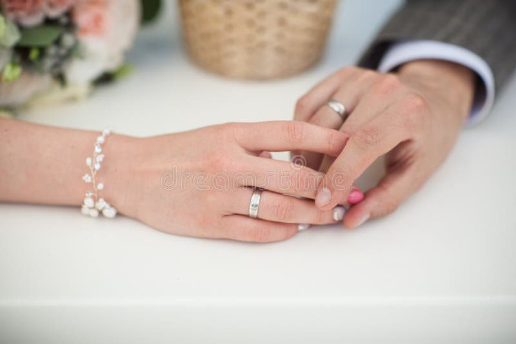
From the camera's viewpoint, the farther of the pearl bracelet at (89, 178) and point (60, 72) is point (60, 72).
The distance separating the pearl bracelet at (89, 178) and point (258, 140) is roughly 4.9 inches.
Straight-line distance, point (411, 150) to point (44, 234): 10.6 inches.
